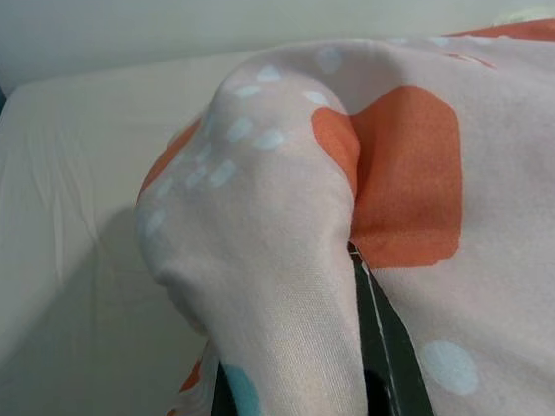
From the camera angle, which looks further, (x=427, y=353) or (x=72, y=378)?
(x=72, y=378)

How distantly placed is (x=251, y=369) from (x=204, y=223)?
3.6 cm

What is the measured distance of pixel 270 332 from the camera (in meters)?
0.067

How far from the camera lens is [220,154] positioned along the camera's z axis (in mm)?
106

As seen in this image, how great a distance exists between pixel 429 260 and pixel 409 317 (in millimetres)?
16

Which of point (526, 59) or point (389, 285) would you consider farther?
point (526, 59)

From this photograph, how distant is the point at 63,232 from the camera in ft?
1.587

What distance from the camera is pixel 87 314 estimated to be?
41.6 centimetres

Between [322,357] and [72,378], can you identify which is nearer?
[322,357]

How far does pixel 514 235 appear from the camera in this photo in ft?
0.317

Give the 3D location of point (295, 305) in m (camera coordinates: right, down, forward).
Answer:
(0.003, 0.016, 0.069)

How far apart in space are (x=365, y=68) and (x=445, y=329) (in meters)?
0.076

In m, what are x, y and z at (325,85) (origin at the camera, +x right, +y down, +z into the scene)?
(0.015, -0.038, 0.125)

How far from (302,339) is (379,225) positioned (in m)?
0.045

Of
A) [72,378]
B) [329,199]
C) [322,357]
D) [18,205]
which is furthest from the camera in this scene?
[18,205]

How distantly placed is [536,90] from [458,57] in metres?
0.024

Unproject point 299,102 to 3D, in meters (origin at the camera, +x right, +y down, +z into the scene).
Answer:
(0.006, -0.029, 0.114)

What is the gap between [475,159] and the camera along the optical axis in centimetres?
10.5

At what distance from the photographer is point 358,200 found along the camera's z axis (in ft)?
0.345

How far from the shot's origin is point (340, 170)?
98 mm

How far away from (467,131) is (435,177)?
18 millimetres

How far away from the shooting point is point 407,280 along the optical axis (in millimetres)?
92

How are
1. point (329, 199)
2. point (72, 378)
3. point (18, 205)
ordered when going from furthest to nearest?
point (18, 205) → point (72, 378) → point (329, 199)
